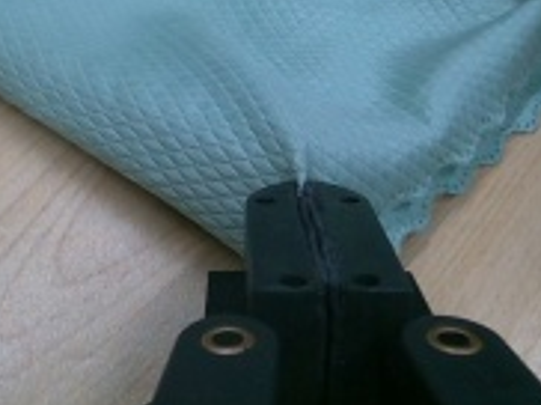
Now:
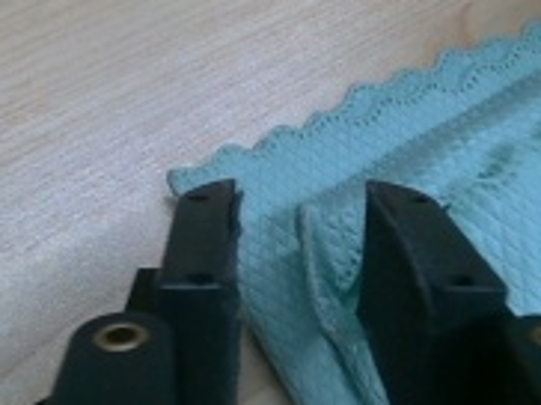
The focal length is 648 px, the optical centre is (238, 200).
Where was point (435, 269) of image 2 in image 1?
on the gripper
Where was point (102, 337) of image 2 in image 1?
on the gripper
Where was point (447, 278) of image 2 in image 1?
on the gripper
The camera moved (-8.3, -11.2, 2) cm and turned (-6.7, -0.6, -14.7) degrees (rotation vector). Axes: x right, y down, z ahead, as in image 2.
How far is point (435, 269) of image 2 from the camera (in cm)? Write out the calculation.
Same point in image 1: it moves with the camera, so can't triangulate
Estimated depth ≈ 7.6 cm
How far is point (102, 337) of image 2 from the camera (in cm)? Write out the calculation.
Same point in image 1: it moves with the camera, so can't triangulate
Estimated depth ≈ 7.0 cm
